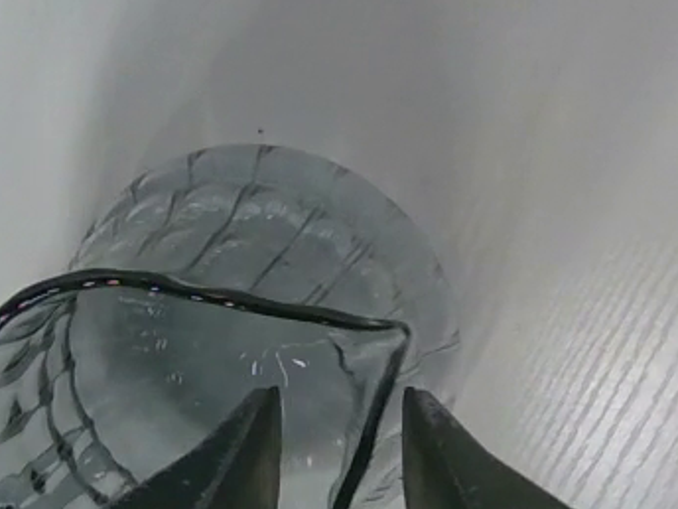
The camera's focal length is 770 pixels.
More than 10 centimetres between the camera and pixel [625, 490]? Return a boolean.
True

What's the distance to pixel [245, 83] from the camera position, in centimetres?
It's roughly 22.0 centimetres from the lens.

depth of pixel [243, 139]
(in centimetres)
I'd say 22.4 centimetres.

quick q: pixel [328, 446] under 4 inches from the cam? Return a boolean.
False

